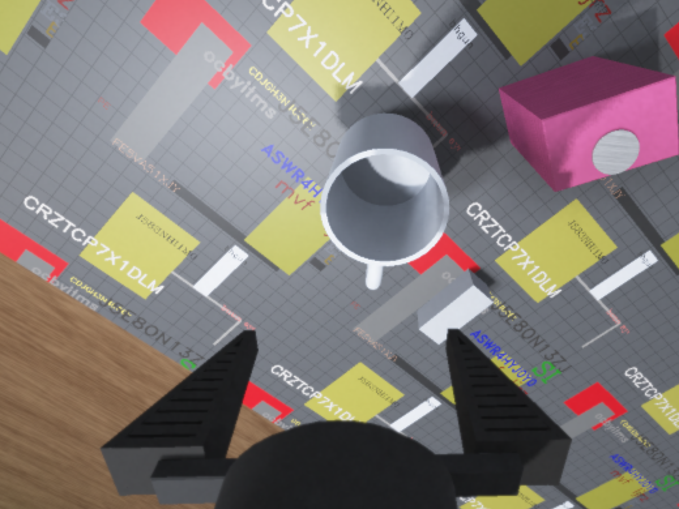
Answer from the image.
the coin ahead of fingertips along the approach axis: 7.0 centimeters
sideways move to the mug: 1.5 centimeters right
lateral correction for the coin: right
pixel [661, 304] horizontal side vs hand: right
shift to point the gripper at the box seen at [586, 111]: 11.2 centimeters right, 7.4 centimeters up
the coin height off gripper centerline, wrist view: 5.5 centimeters up
the block seen at [453, 306] left-right relation to gripper: right
